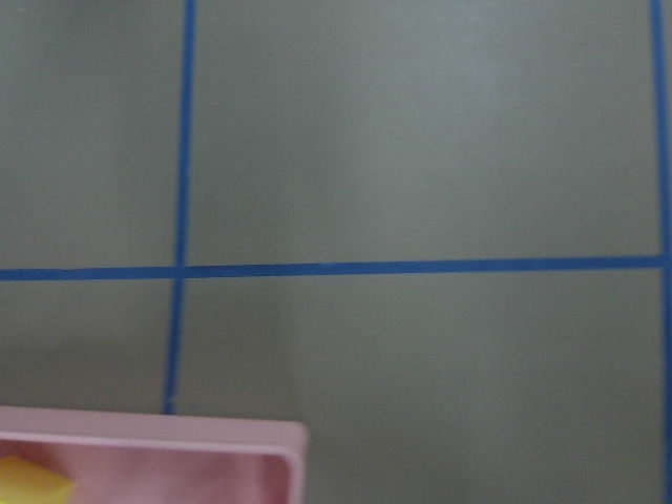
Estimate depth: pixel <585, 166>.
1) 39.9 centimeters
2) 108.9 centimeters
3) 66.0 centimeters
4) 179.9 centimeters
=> 1) 39.9 centimeters
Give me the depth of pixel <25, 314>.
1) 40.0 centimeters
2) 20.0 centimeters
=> 1) 40.0 centimeters
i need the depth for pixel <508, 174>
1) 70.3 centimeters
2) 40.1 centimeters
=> 2) 40.1 centimeters
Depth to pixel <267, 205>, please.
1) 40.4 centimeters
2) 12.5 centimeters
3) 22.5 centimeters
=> 1) 40.4 centimeters
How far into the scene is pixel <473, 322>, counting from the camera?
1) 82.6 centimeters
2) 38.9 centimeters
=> 2) 38.9 centimeters
